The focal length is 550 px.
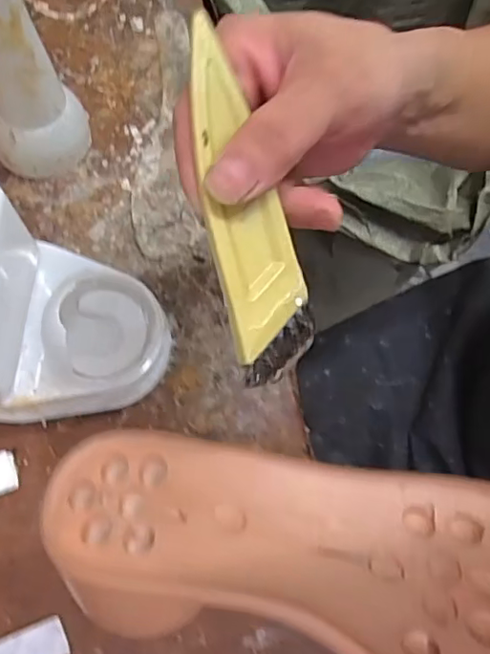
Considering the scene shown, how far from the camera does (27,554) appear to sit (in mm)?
317

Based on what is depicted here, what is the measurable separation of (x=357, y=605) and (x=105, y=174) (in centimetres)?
30.7

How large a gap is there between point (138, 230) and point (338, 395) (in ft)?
0.813

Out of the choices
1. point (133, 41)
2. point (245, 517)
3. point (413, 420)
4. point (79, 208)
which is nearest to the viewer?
point (245, 517)

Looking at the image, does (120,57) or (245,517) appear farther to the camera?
(120,57)

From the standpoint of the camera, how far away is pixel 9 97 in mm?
318

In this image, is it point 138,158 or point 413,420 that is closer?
point 138,158

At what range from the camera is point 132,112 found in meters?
0.401

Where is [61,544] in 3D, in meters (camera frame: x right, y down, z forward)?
(-0.070, 0.081, 0.209)

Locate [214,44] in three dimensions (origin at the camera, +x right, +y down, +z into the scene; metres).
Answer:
(-0.012, -0.106, 0.199)

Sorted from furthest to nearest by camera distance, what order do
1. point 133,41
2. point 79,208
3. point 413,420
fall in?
point 413,420
point 133,41
point 79,208

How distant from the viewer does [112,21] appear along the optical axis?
0.421m

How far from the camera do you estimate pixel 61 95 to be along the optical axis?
33.5 centimetres

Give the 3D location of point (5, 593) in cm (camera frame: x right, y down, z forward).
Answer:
(-13.7, 15.0, 31.1)

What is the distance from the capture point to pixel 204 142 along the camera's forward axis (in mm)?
198

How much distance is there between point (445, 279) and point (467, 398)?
0.144 metres

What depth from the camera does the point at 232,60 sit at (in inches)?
8.02

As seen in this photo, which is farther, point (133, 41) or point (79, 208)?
point (133, 41)

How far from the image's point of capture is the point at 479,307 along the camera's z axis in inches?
20.14

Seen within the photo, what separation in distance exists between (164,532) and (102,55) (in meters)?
0.360

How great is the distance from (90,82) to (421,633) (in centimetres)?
39.6

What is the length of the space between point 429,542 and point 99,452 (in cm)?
13.6

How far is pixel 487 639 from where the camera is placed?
0.703 feet
